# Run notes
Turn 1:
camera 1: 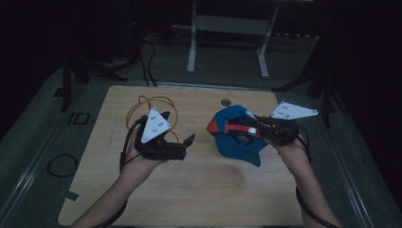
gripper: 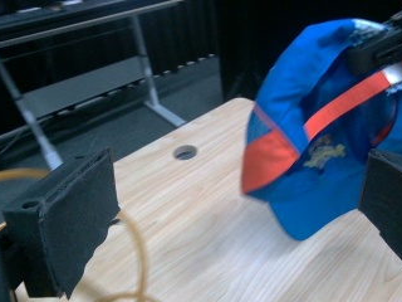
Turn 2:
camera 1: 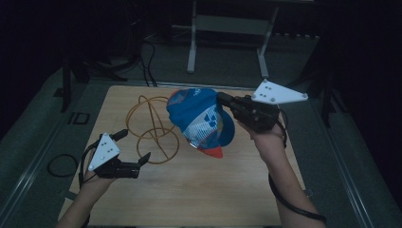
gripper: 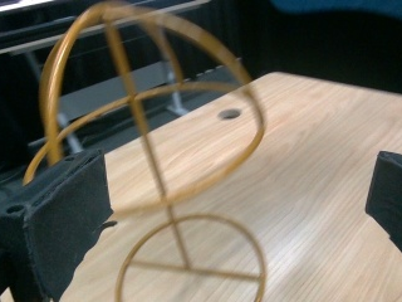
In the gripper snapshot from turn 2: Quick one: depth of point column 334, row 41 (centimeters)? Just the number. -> 135.3
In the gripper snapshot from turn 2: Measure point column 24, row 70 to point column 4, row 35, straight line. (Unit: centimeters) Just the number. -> 64.3
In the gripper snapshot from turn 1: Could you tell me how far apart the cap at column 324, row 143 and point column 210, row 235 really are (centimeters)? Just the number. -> 22.2
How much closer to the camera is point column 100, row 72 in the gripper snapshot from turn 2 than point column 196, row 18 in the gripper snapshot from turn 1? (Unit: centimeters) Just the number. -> 51.3
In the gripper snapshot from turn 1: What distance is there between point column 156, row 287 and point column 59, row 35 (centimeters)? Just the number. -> 182.2
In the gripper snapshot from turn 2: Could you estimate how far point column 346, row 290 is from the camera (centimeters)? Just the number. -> 24.9
